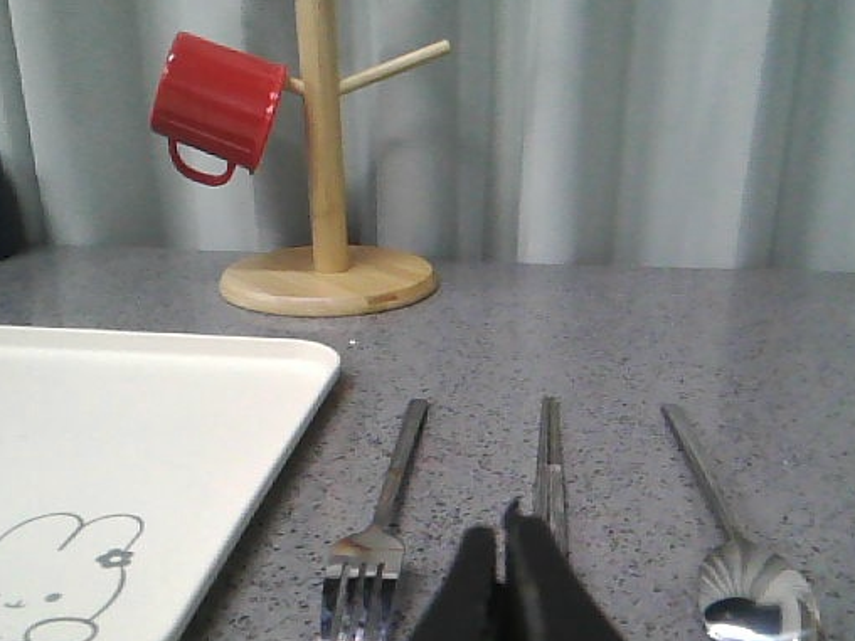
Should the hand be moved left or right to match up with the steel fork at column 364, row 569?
left

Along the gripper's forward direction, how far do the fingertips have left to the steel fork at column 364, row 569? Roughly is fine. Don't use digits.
twelve centimetres

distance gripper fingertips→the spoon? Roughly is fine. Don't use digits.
seventeen centimetres

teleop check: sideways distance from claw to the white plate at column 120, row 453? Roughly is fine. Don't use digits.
sixteen centimetres to the left

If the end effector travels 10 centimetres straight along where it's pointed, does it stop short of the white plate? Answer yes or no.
yes

